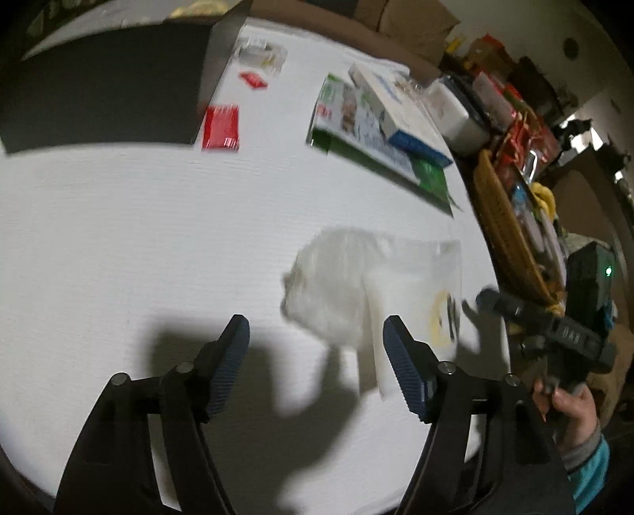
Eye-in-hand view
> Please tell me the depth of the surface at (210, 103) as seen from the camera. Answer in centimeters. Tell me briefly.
The distance between the lens and the surface at (210, 103) is 21.5 centimeters.
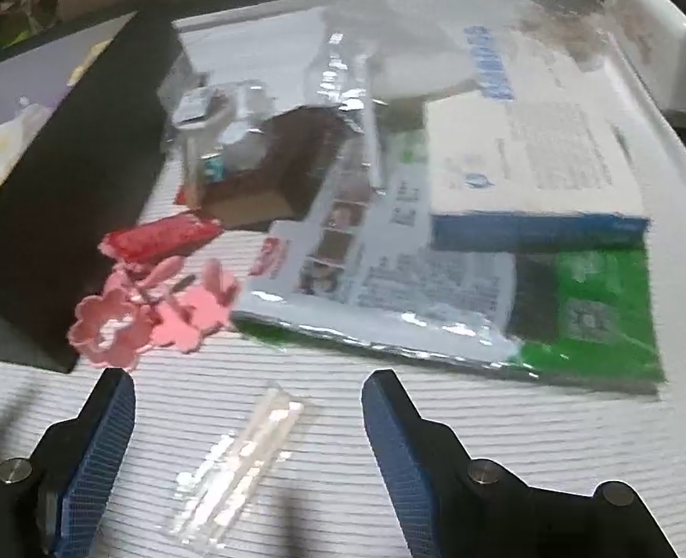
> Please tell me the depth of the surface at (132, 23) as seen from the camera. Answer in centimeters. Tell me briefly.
The distance between the lens and the surface at (132, 23) is 32.6 centimeters.
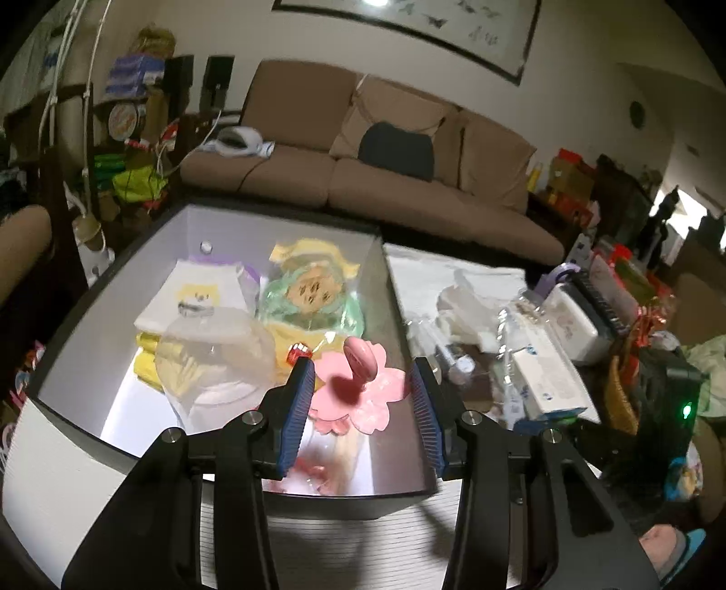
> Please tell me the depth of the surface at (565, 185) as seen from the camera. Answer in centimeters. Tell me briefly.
The distance between the lens and the surface at (565, 185) is 155.6 centimeters.
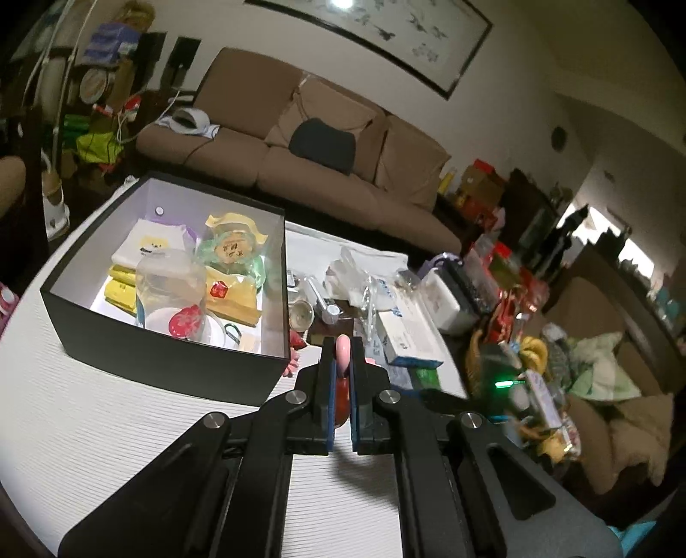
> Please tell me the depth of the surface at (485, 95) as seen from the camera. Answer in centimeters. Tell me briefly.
The distance between the lens and the surface at (485, 95) is 161.6 centimeters.
